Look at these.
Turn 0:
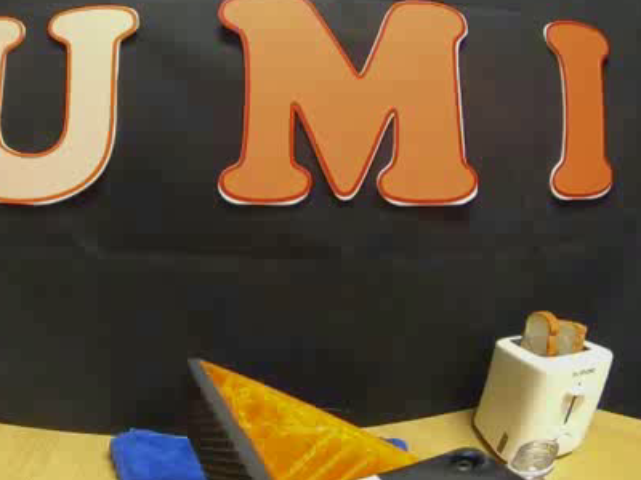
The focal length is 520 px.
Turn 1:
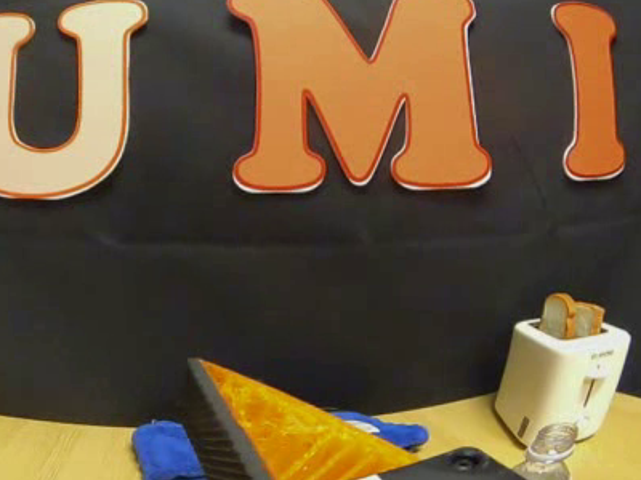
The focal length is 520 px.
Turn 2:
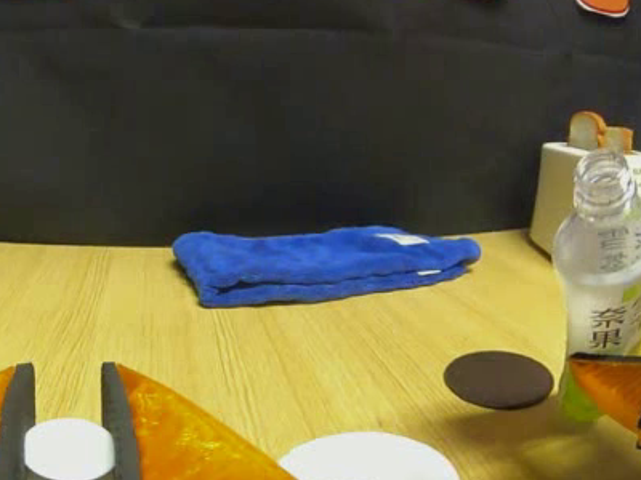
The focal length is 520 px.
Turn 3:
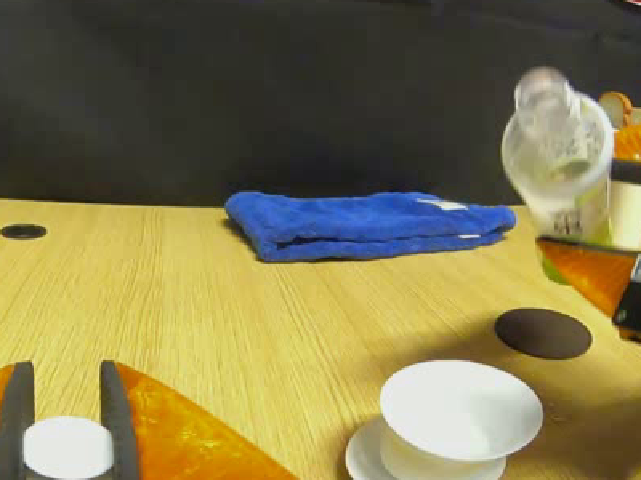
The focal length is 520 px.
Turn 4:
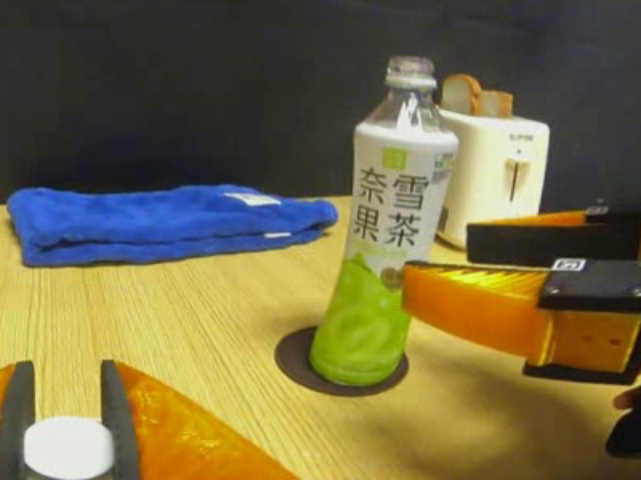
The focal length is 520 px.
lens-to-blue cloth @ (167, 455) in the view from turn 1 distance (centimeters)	57
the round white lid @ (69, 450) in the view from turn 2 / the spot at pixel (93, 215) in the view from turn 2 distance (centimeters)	62
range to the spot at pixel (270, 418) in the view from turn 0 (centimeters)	13
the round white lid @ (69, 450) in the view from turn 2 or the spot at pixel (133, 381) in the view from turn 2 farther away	spot at pixel (133, 381) in the view from turn 2
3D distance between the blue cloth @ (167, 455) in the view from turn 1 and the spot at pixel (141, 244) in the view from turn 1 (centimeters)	32
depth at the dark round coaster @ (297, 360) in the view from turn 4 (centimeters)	38
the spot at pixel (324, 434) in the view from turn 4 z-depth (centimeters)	30
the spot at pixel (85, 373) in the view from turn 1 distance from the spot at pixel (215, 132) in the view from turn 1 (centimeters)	43
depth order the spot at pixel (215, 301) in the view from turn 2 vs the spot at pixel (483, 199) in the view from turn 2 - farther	spot at pixel (483, 199) in the view from turn 2
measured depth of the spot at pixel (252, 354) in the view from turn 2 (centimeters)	46
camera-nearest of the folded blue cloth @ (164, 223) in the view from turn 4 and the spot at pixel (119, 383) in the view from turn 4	spot at pixel (119, 383) in the view from turn 4
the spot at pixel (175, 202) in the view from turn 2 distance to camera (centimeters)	68
